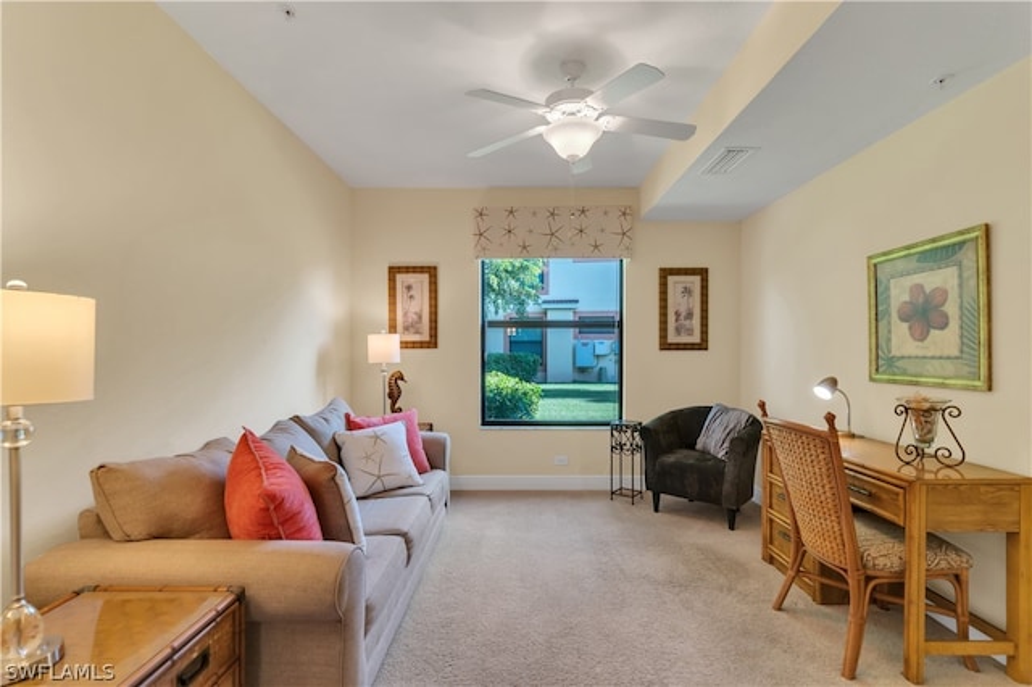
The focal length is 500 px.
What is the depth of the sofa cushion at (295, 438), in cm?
278.1
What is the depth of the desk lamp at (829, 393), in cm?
296.5
